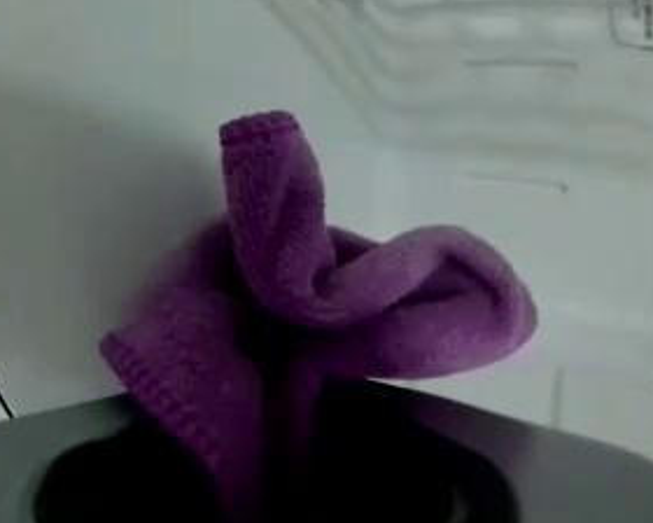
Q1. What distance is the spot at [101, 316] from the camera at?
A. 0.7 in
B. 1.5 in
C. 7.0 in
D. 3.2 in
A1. D. 3.2 in

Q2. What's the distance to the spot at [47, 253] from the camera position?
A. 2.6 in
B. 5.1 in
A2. A. 2.6 in

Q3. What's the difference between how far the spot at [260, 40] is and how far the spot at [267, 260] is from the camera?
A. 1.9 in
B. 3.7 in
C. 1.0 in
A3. C. 1.0 in

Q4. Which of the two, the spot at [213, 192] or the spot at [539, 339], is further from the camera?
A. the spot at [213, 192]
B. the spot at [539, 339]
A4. B. the spot at [539, 339]

